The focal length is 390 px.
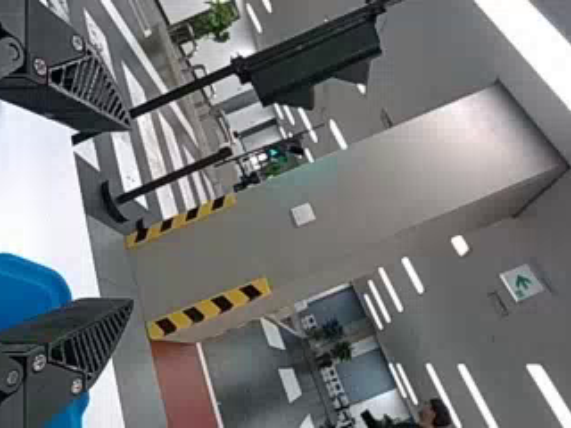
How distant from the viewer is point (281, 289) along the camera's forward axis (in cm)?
244.4

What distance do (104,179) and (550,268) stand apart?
10.787 feet

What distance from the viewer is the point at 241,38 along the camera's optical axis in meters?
9.491

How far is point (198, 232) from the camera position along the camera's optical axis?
8.279 feet

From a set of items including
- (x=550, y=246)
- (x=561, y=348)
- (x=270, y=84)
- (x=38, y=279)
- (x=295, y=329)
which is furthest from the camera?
(x=295, y=329)

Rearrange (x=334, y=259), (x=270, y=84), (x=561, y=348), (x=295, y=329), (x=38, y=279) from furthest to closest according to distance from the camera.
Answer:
(x=295, y=329), (x=561, y=348), (x=334, y=259), (x=270, y=84), (x=38, y=279)

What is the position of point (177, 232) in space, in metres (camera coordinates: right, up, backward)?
(-0.722, -0.125, -2.548)

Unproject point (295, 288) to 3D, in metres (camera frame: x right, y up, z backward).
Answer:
(0.060, -0.489, -2.570)

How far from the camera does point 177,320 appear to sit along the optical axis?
92.47 inches

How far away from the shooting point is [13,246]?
407mm

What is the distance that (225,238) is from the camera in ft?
8.139

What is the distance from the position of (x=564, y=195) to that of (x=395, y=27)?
85.25 inches

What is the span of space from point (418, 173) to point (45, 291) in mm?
2382

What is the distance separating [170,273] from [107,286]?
0.428 meters

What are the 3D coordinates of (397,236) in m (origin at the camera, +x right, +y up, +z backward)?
(0.669, -0.135, -2.380)

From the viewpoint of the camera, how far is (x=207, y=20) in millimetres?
9028

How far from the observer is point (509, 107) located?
8.290ft

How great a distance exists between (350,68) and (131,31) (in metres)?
4.944

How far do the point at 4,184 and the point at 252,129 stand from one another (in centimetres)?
807.1

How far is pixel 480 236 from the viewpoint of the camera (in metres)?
3.721

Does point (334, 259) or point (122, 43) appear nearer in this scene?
point (334, 259)

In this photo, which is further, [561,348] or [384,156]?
[561,348]
